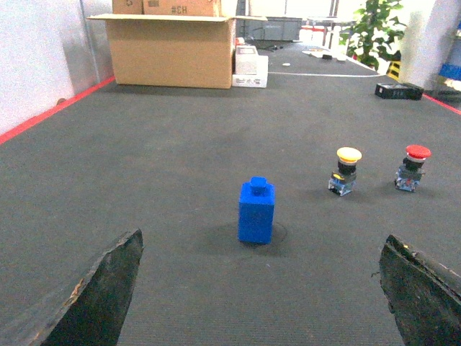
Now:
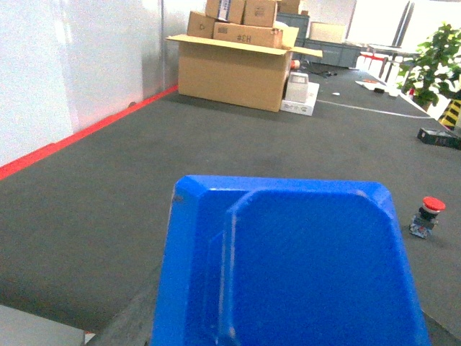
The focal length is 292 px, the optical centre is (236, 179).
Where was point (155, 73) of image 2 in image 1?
[83, 63]
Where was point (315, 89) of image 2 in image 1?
[265, 61]
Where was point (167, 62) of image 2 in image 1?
[97, 51]
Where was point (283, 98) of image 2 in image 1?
[233, 72]
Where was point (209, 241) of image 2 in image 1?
moved
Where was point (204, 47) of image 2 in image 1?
[134, 25]
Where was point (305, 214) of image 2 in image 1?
moved
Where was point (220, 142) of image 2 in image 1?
[171, 127]
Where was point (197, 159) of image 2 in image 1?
[145, 149]
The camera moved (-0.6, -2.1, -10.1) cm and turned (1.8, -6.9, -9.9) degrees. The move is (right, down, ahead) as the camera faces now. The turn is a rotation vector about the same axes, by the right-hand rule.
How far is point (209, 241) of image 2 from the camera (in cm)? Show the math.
In image 1: it moved, so can't triangulate
Estimated depth ~ 6.8 cm
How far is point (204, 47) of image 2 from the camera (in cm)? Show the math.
In image 1: (134, 25)
Lens distortion: small
Corrected for the turn = (134, 25) rotated by (-1.8, 6.9, 9.9) degrees = (199, 29)
Parallax in y = 29 - 47 = -18 px
Pixels from centre = 29 - 179 = -150 px
Depth = (focal length * move down - pixels from centre * move ahead) / parallax = (292 * (-2.1) - (-150) * (-10.1)) / (-18) = (-613.2 - 1515) / (-18) = -2128.2 / (-18) = 118.2 cm
